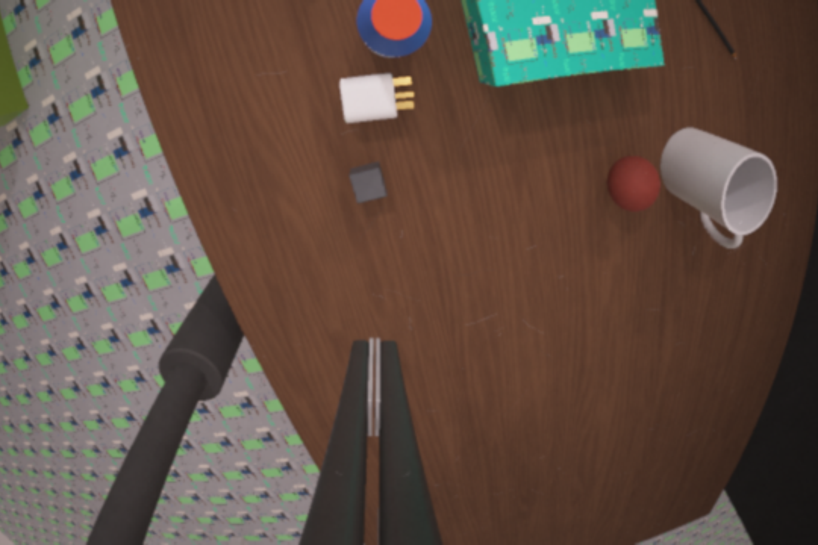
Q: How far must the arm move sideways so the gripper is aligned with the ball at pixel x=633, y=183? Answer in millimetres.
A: Right 243 millimetres.
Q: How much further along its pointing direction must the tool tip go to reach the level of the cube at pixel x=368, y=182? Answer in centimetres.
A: About 25.4 centimetres.
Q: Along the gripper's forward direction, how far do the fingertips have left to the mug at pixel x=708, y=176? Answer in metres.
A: About 0.199 metres.
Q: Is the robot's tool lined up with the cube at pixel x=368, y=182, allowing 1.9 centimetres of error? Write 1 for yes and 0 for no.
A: 1
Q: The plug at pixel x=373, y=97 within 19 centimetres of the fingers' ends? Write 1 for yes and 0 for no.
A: 0
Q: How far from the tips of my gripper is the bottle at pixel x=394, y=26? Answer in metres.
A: About 0.192 metres.
